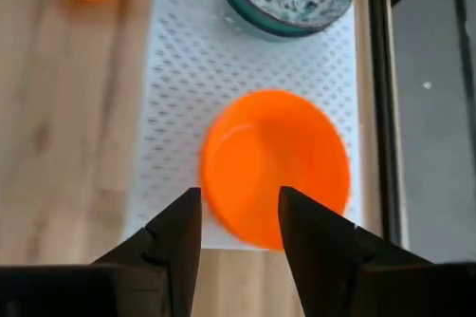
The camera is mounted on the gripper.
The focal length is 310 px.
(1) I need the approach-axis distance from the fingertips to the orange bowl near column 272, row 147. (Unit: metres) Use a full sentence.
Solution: To be level with the orange bowl near column 272, row 147, the gripper must still advance 0.159 metres.
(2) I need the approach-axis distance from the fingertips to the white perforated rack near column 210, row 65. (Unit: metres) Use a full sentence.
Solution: To be level with the white perforated rack near column 210, row 65, the gripper must still advance 0.200 metres.
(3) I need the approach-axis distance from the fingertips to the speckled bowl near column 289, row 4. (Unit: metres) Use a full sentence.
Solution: To be level with the speckled bowl near column 289, row 4, the gripper must still advance 0.225 metres.
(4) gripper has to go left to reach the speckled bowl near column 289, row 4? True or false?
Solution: False
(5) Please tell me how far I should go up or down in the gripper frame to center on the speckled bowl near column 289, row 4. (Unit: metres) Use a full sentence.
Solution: The gripper's vertical error to the speckled bowl near column 289, row 4, expressed in its own frame, is 0.080 metres up.
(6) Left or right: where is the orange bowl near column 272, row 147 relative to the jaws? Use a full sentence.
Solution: Measured against the claw, the orange bowl near column 272, row 147 lies right.
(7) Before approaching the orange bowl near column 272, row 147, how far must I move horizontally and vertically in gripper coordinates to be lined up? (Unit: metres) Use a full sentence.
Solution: To center the orange bowl near column 272, row 147 on the tool axis, the gripper moves 0.041 metres right and 0.040 metres down.
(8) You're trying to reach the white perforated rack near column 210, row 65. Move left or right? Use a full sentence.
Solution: To grasp the white perforated rack near column 210, row 65, the jaws have to slide left.
